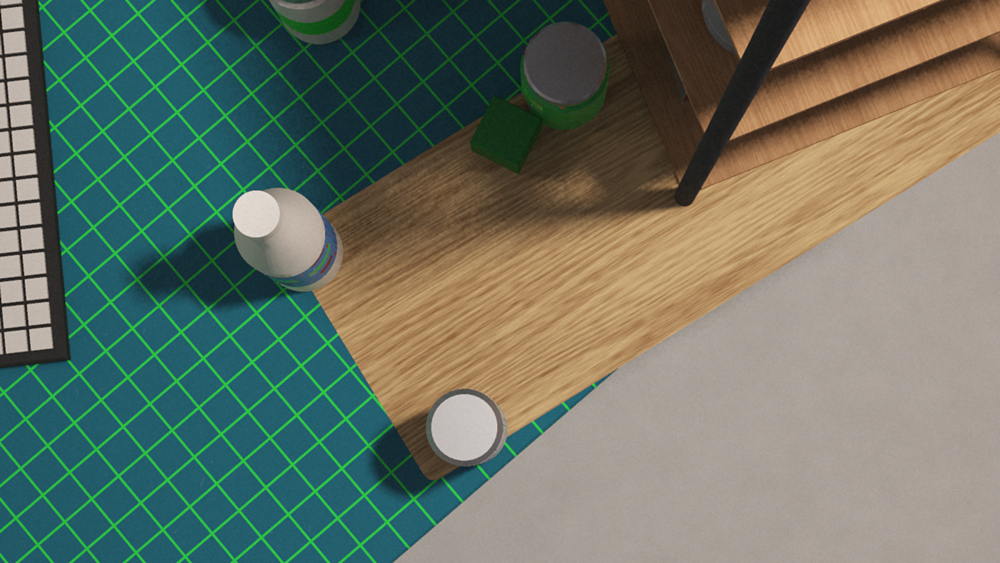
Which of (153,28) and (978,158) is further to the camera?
(978,158)

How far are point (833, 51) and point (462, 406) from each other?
1.122 feet

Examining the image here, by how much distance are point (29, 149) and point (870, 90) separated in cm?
63.9

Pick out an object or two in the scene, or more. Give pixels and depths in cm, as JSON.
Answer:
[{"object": "bottle", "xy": [287, 238], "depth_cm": 123.0}, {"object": "can", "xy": [466, 427], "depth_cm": 125.8}]

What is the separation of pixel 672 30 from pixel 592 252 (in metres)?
0.262

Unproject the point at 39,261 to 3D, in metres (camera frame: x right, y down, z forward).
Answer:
(-0.348, -0.015, 1.395)

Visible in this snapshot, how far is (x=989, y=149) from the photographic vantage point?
2.338 m

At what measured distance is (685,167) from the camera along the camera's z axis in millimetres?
1399

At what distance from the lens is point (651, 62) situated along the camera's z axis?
1.407 meters

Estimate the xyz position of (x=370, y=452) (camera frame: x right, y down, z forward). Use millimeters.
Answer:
(-98, 129, 1392)

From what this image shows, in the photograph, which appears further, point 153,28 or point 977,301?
point 977,301

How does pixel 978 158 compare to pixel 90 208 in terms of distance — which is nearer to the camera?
pixel 90 208

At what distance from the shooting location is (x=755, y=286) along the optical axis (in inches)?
91.76

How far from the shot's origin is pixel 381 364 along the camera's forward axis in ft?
4.586

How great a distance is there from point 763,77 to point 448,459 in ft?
1.433

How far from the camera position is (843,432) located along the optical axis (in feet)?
7.582

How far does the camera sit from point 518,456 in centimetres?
231.9

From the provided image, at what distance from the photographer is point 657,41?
1408mm
